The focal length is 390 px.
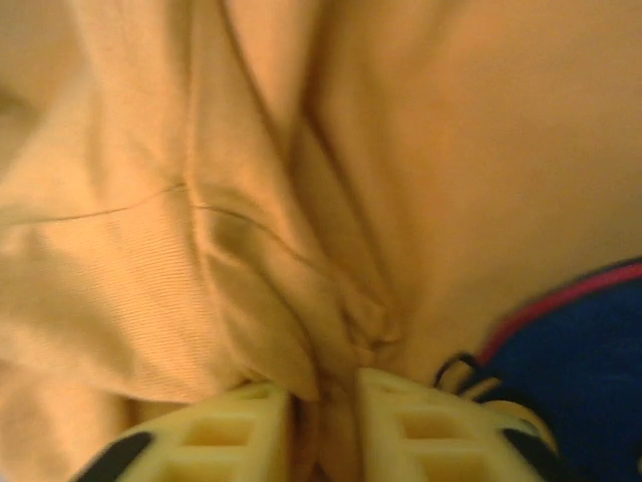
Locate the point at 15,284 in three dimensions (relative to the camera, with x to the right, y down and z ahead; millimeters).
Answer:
(-90, 13, 113)

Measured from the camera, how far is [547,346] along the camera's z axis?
8.0cm

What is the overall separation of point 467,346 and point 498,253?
22 mm

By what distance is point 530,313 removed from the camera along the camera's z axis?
0.268ft

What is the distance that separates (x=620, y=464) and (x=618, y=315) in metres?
0.030

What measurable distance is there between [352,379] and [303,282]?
0.083 ft

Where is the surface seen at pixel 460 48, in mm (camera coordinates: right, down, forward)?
(30, -42, 84)

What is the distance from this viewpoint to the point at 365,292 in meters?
0.092

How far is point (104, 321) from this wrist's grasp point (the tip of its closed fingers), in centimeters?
6.3

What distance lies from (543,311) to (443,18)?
0.216 feet

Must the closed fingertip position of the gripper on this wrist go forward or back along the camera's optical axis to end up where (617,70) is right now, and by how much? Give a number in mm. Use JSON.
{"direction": "back", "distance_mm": 21}

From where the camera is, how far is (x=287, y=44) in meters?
0.082

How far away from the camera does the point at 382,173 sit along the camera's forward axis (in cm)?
9.2

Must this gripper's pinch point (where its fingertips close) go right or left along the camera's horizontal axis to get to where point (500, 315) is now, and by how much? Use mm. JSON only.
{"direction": "right", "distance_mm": 38}

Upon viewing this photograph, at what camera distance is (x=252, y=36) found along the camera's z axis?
8.2 cm

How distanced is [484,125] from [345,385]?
2.59 inches

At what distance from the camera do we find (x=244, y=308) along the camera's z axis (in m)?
0.086

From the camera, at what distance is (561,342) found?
79 mm

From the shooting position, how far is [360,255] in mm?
92

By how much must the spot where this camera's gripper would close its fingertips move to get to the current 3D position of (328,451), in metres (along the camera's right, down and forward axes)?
(0.000, 0.015, 0.000)

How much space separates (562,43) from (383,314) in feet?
0.219

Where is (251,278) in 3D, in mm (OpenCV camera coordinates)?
(-16, 8, 88)
